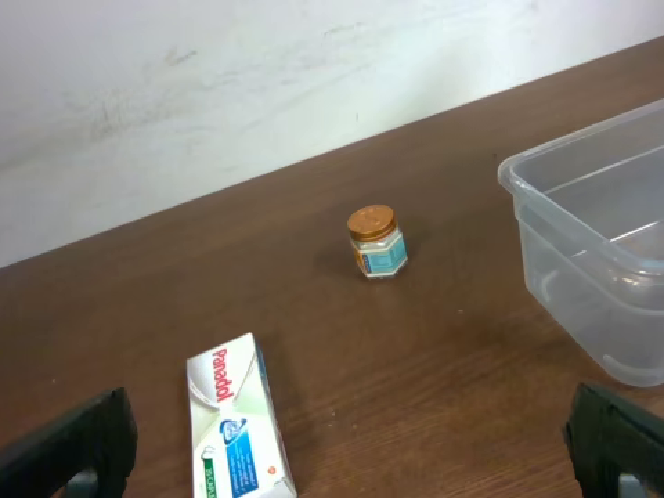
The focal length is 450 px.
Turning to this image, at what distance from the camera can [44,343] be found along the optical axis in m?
0.446

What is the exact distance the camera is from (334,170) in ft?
1.881

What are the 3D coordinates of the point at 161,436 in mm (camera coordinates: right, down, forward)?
(-117, 129, 314)

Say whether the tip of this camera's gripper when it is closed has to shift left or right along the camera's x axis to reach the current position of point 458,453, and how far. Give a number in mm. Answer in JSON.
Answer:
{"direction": "right", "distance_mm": 66}

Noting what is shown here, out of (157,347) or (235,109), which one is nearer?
(157,347)

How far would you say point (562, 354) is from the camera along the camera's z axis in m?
0.272

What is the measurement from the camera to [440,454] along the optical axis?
0.806 ft

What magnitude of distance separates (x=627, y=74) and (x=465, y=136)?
0.234 metres

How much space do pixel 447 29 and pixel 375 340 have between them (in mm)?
446

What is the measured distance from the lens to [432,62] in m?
0.592

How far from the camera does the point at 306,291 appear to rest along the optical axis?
396mm

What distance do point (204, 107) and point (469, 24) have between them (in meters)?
0.359

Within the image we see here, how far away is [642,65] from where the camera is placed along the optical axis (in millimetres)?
568

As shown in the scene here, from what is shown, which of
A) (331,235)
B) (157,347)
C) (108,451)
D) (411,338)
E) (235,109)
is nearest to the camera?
(108,451)

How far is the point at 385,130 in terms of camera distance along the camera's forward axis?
0.630m

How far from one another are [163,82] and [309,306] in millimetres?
351

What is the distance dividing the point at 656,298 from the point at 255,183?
493 mm

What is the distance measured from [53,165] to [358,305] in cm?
44.9

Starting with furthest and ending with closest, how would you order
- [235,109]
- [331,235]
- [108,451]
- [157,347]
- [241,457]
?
[235,109]
[331,235]
[157,347]
[241,457]
[108,451]

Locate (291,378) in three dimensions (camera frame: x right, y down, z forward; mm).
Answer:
(-29, 92, 321)

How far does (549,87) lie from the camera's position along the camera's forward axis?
0.591m

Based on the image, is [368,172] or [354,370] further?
[368,172]

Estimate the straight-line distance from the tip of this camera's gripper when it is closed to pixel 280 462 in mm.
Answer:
170

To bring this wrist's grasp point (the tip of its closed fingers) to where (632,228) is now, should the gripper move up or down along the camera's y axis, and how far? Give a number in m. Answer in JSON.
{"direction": "up", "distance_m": 0.049}

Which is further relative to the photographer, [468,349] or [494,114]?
[494,114]

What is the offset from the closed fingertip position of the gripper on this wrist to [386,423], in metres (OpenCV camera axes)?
(0.029, 0.073, 0.176)

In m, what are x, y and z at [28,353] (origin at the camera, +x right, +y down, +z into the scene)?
(-0.290, 0.100, 0.441)
